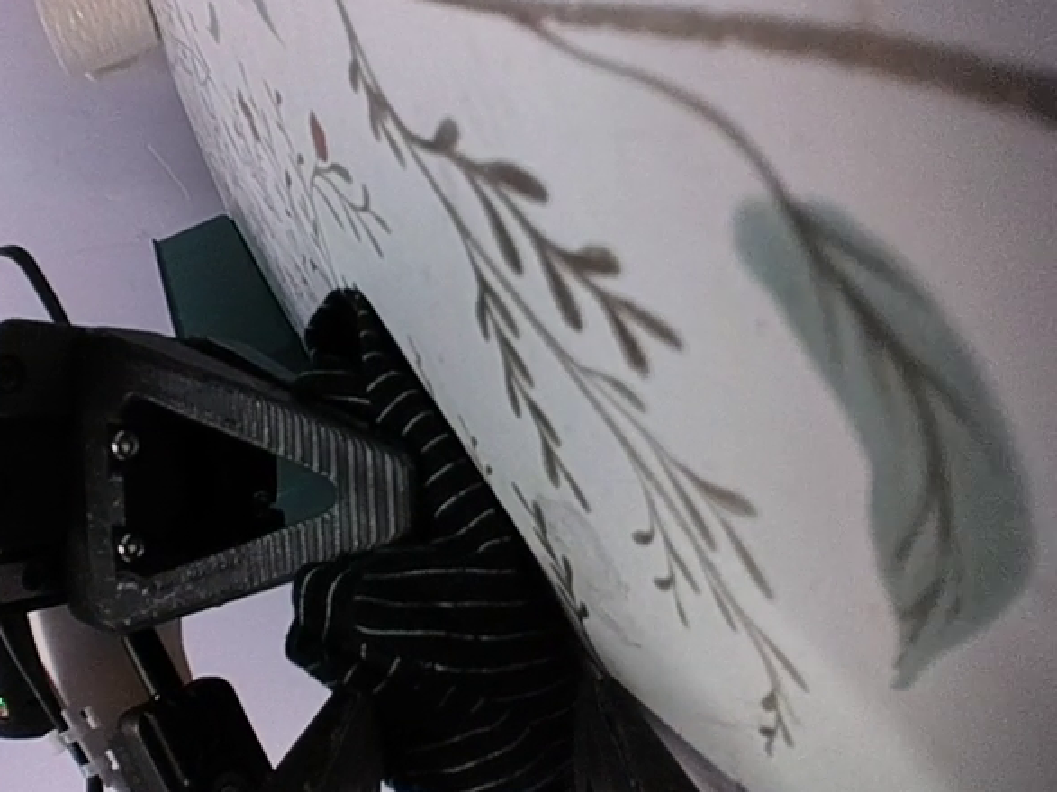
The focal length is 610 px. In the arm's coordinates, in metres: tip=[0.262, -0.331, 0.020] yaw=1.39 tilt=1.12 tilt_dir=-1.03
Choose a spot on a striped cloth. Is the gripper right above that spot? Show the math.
Striped cloth: at (442, 623)
Going straight down, the gripper lands at: (562, 650)
Gap right in the picture ≈ -0.014 m
Gap up in the picture ≈ 0.012 m
Picture right, in the arm's axes = (cos(yaw), sin(yaw)) = (cos(1.39), sin(1.39)) = (0.180, 0.984)
Picture up, in the arm's axes = (-sin(yaw), cos(yaw)) = (-0.984, 0.180)
Move = gap right · picture right + gap up · picture up = -0.014 · (0.180, 0.984) + 0.012 · (-0.984, 0.180) = (-0.014, -0.012) m
Goal = tip + move = (0.262, -0.331) + (-0.014, -0.012) = (0.248, -0.343) m
Distance to move = √((-0.014)² + (-0.012)²) = 0.018 m
Lined up (within 0.02 m)? 0.018 < 0.02, so yes
